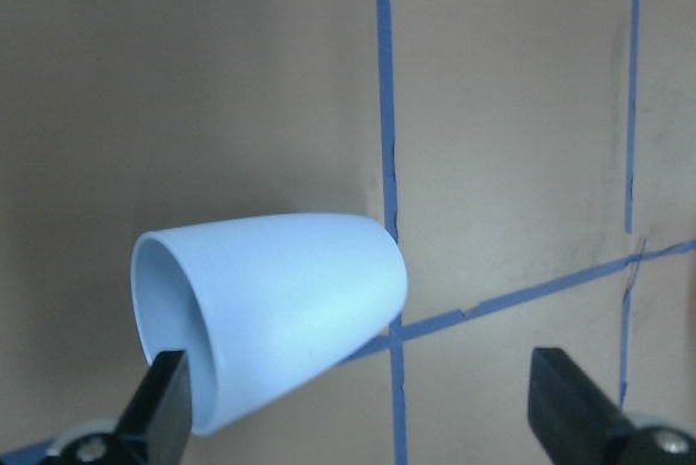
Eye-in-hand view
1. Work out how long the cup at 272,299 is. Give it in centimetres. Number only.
11.7
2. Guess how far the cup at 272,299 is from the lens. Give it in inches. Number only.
8.4
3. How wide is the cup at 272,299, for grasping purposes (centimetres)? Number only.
7.2
